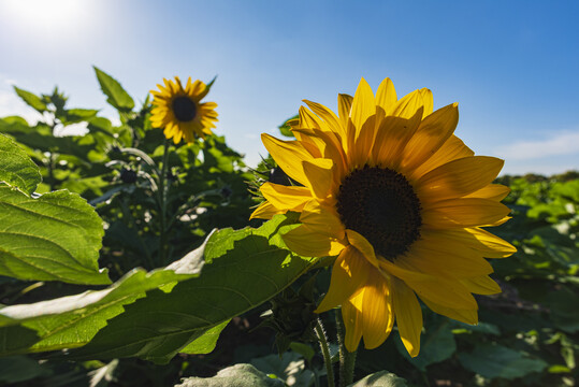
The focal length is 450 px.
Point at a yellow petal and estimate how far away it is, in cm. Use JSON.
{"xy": [432, 286], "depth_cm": 24.8}
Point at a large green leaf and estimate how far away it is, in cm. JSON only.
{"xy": [202, 297], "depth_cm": 21.7}
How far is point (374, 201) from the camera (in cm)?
29.8
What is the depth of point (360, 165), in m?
0.30
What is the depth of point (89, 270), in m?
0.19
